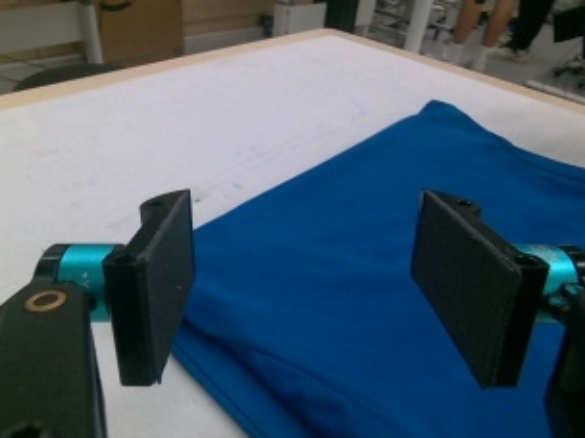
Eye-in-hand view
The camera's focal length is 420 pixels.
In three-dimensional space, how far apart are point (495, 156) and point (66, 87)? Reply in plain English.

The estimated distance from point (66, 87) to point (495, 156) is 40.1 cm.

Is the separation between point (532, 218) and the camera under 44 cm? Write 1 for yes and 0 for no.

1

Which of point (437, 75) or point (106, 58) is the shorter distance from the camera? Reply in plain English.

Of point (437, 75) and point (106, 58), the lower depth value goes to point (437, 75).

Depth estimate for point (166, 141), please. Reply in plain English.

The range from the camera to point (166, 141) is 32.9 cm.

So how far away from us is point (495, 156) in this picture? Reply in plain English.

The distance between the lens and point (495, 156) is 36.5 cm.

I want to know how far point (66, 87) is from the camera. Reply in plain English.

Point (66, 87) is at a depth of 39.2 cm.

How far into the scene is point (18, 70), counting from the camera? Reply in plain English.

As far as I can tell, point (18, 70) is 195.4 cm from the camera.

